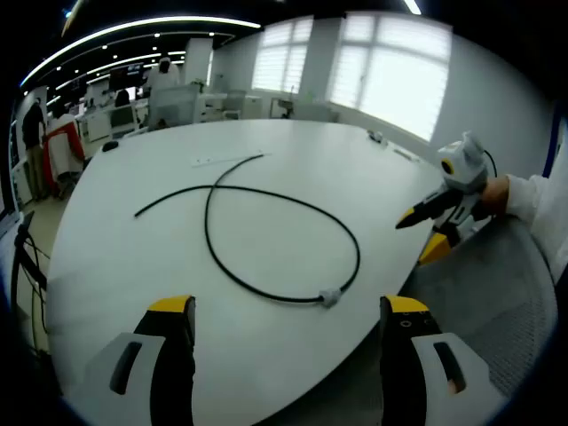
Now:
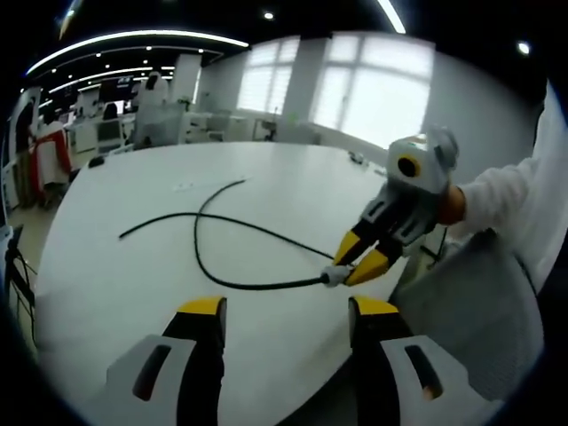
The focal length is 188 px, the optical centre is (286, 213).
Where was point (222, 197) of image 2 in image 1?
[239, 170]
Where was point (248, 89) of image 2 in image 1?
[262, 69]
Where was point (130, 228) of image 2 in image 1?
[145, 206]
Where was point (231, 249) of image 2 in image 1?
[248, 222]
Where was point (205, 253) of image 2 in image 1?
[221, 225]
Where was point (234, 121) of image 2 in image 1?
[250, 100]
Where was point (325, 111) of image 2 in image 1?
[342, 90]
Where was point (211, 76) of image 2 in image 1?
[224, 58]
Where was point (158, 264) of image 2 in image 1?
[172, 237]
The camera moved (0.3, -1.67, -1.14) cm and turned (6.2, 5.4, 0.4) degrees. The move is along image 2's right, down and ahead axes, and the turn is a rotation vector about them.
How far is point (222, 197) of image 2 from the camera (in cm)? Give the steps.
Same point in image 1: (239, 170)
Lens distortion: small
Without the rotation = (239, 170) rotated by (-6.2, -5.4, -0.4) degrees = (220, 190)
Shift in y = 190 - 197 = -7 px, too small to triangulate
Depth ~ 51.5 cm
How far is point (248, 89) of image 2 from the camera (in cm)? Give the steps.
Same point in image 1: (262, 69)
Lens distortion: too large to triangulate
Depth ~ 340.6 cm
